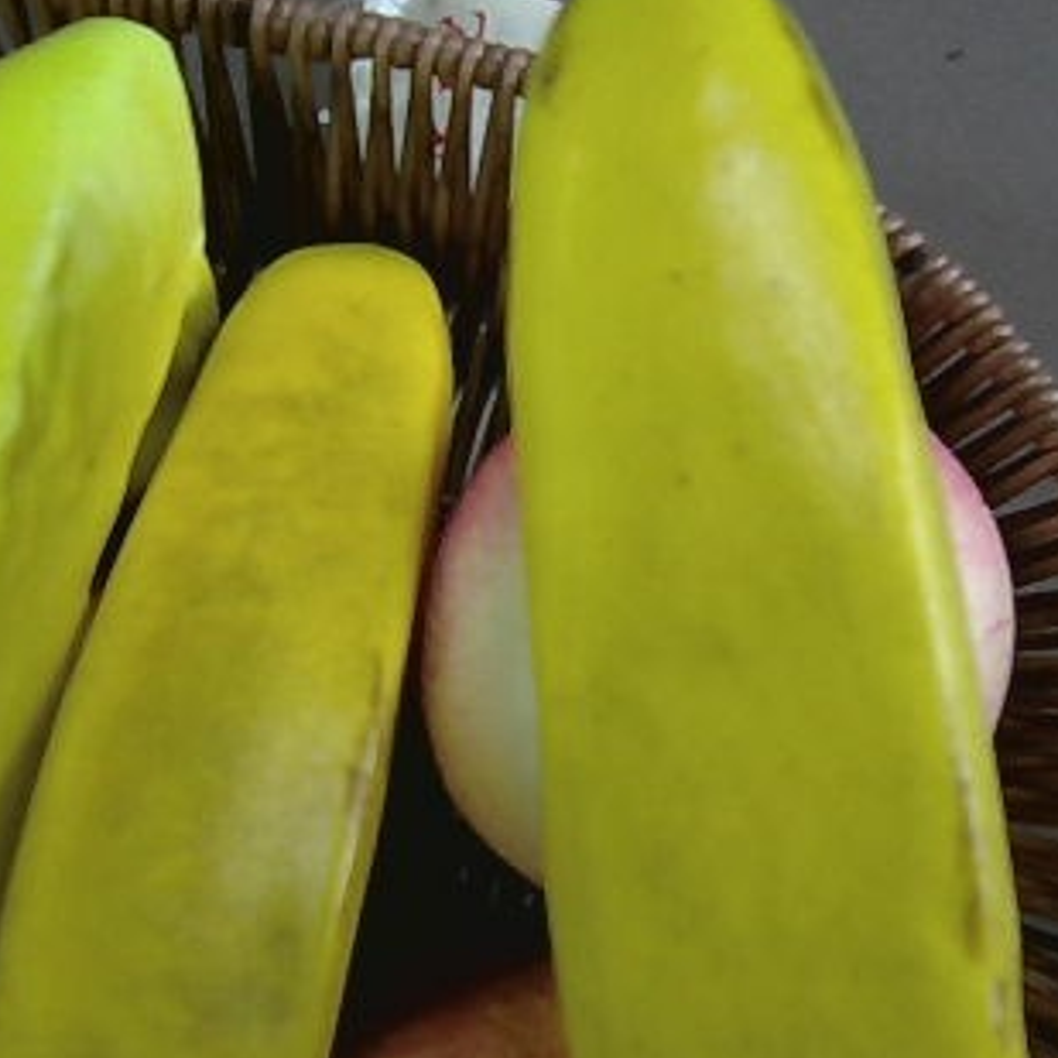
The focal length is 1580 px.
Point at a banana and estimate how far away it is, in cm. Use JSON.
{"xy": [775, 830], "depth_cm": 12.2}
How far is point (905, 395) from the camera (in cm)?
13.1
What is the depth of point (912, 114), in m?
0.276
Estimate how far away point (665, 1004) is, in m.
0.124
